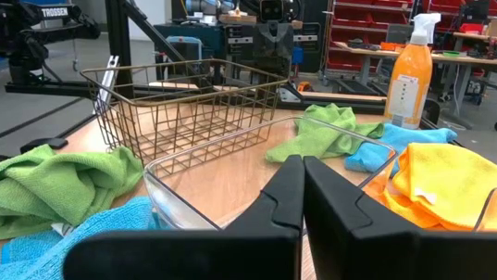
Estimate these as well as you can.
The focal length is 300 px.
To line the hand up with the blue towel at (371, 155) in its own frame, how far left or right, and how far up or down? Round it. Right: 0.15 meters and down: 0.19 meters
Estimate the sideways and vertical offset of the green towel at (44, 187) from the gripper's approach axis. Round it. Left: 0.23 meters and down: 0.11 meters
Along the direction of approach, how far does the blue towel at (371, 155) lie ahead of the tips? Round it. Approx. 0.36 meters
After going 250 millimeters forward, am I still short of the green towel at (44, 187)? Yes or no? No
